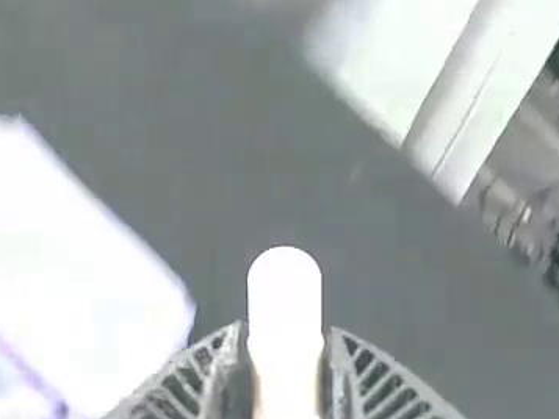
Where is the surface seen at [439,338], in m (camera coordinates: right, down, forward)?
(0.089, 0.072, 0.386)

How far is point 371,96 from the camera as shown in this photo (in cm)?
55.9

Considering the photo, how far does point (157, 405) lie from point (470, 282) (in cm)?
32.8

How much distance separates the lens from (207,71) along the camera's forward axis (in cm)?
41.0

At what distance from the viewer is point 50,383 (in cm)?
32.1

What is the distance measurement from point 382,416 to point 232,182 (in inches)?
11.44

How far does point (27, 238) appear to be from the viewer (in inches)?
13.52

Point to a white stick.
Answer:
[284, 280]

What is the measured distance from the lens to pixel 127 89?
390 millimetres

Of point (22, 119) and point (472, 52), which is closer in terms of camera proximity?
point (22, 119)

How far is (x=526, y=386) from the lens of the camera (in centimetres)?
38.8

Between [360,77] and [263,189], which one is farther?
[360,77]

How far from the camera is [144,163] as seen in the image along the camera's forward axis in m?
0.376

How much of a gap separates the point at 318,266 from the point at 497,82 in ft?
0.812

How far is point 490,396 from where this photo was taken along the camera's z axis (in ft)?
1.246

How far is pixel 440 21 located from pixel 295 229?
212mm

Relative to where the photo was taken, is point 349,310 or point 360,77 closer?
point 349,310

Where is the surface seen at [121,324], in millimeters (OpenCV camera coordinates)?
(-74, 54, 340)
